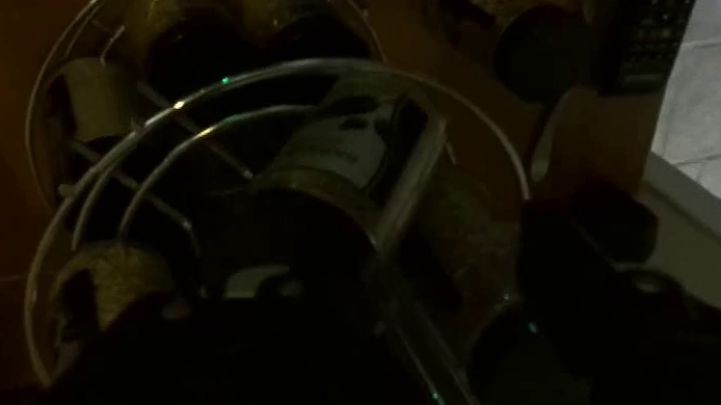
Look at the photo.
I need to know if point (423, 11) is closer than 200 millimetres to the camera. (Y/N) N
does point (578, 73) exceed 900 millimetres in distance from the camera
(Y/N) N
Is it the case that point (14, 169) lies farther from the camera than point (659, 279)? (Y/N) Y
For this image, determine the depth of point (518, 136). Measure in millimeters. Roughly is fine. 491
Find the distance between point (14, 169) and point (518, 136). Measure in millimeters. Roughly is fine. 301
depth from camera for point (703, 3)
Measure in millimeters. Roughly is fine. 1605
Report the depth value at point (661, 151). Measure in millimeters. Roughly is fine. 1808
